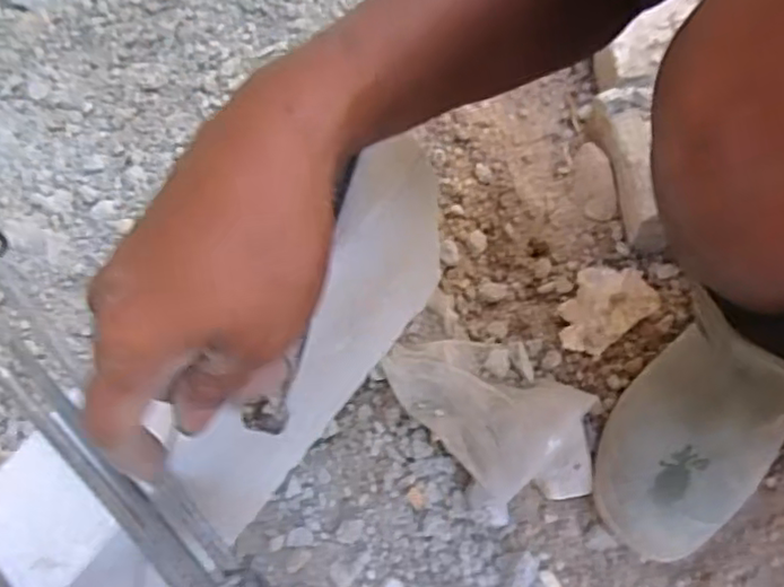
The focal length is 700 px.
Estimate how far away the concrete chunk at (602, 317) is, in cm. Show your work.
Endpoints: (557, 308), (659, 308)
Physical size ~ 8.7 cm
Apparent size = 659 - 557 = 102 px
Distance from the camera = focal length * physical size / apparent size = 700 * 8.7 / 102 = 59.7 cm
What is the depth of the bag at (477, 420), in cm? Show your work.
Endpoints: (396, 398), (597, 398)
Physical size ~ 15.9 cm
Apparent size = 597 - 396 = 201 px
Distance from the camera = focal length * physical size / apparent size = 700 * 15.9 / 201 = 55.4 cm
